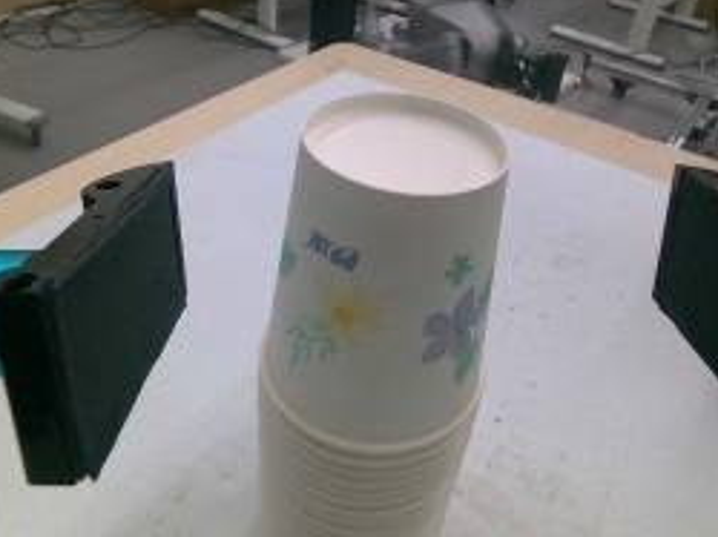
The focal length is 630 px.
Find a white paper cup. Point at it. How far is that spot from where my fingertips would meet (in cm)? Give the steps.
Where the fingertips would meet: at (418, 232), depth ≈ 11.4 cm
White paper cup: at (397, 202), depth ≈ 13.9 cm
Ahead = object depth − fingertip depth = 13.9 − 11.4 = 2.5 cm
Right of the fingertips ≈ -0.2 cm
Down from the fingertips ≈ -0.5 cm
Total distance = √(ahead² + right² + down²) = √(2.5² + (-0.2)² + (-0.5)²) = 2.6 cm
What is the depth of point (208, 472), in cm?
27.1
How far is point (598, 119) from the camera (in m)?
2.094
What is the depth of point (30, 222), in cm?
40.2
